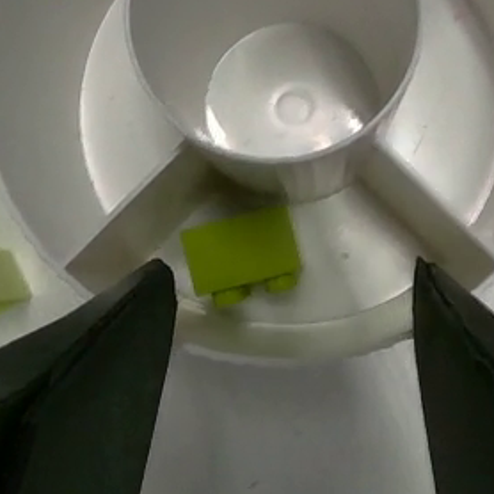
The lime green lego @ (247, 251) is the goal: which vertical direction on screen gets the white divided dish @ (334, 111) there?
Down.
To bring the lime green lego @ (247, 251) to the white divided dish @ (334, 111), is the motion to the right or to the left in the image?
Right.
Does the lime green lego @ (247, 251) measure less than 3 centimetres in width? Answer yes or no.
Yes.
